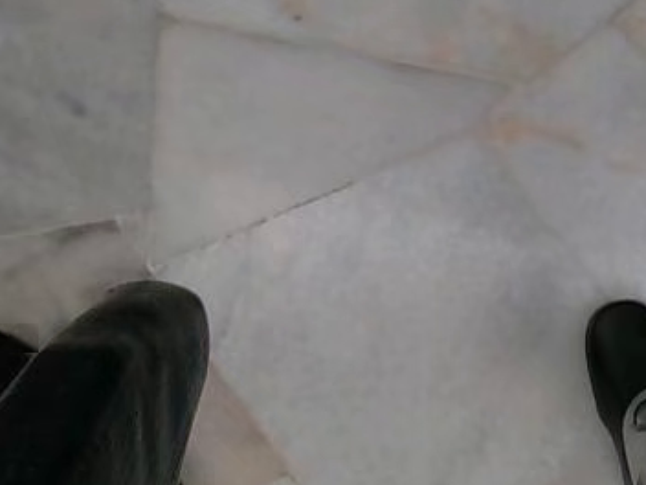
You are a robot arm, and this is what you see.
camera-to-surface at (386, 107) distance:
66.8 cm
the surface at (193, 397) depth estimate:
9.8 cm
the surface at (474, 72) to the surface at (252, 131) straight line:
20.7 cm
sensor-to-surface at (474, 72) distance:
64.9 cm
the surface at (441, 250) depth (from camera):
65.0 cm
the surface at (252, 131) camera depth:
70.0 cm
